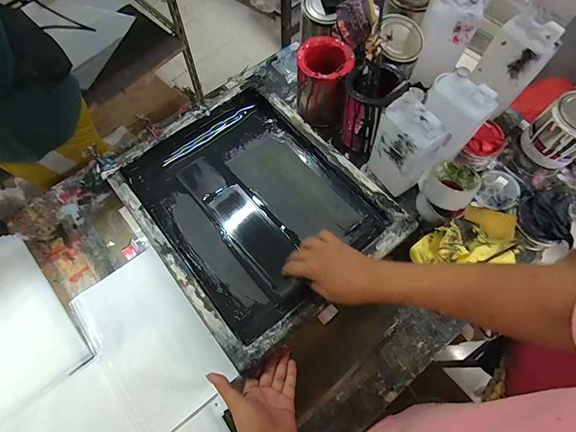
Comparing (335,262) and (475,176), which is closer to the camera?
(335,262)

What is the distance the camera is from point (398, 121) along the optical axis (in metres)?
0.53

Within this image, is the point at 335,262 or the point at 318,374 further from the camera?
the point at 318,374

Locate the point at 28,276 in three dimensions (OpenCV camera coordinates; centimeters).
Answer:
(-51.7, 12.0, 67.2)

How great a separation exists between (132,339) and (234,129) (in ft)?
1.59

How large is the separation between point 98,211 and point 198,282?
0.951ft

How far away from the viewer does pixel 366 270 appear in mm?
444

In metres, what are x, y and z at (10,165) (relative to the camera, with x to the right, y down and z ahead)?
(-0.669, -0.122, 0.814)

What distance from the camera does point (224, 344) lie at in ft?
1.78

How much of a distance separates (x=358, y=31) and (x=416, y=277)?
0.55m

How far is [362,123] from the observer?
0.65 metres

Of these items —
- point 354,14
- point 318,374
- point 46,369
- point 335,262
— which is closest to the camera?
point 335,262

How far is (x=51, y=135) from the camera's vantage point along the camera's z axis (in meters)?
0.75

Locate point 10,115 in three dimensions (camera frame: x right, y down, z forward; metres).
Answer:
(-0.545, -0.196, 0.662)

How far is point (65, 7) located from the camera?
1521mm

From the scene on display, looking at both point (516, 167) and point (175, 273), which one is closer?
point (175, 273)

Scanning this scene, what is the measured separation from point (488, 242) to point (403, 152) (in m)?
0.24

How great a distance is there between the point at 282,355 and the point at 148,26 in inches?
56.11

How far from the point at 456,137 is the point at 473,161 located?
0.12m

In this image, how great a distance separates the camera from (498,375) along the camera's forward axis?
0.75m

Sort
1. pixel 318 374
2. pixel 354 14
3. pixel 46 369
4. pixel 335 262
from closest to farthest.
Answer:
1. pixel 335 262
2. pixel 46 369
3. pixel 354 14
4. pixel 318 374

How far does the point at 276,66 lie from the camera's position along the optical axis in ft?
2.81

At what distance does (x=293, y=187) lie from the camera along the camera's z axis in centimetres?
69.3
